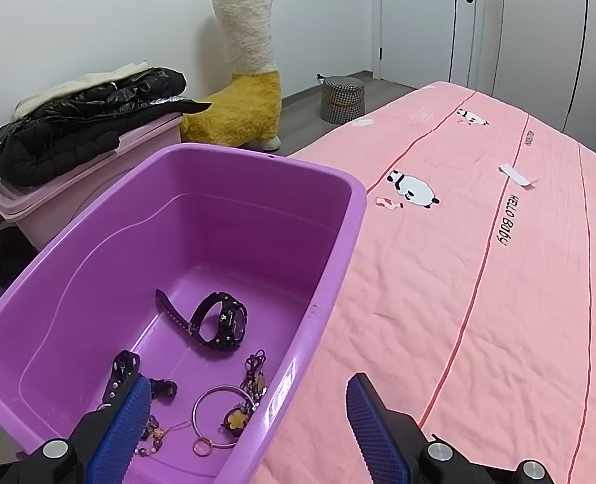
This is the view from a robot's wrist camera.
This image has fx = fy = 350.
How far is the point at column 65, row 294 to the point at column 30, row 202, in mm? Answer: ~705mm
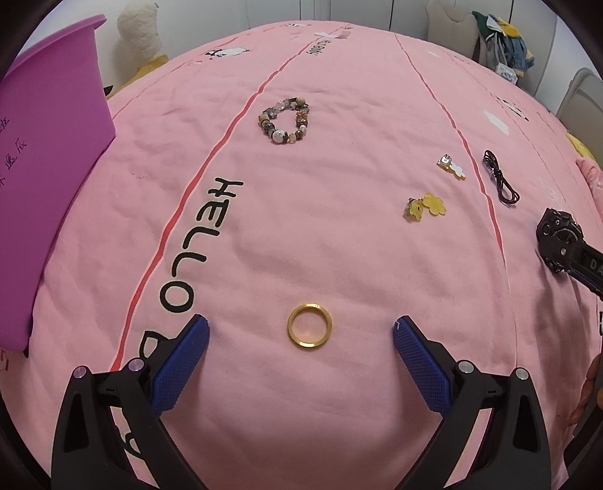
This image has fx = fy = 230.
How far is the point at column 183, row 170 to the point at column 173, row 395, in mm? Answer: ~163mm
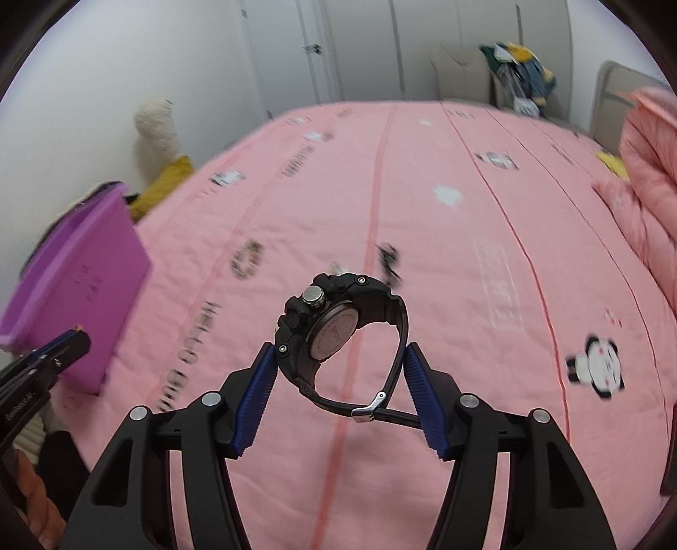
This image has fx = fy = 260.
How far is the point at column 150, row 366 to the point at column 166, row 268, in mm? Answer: ~213mm
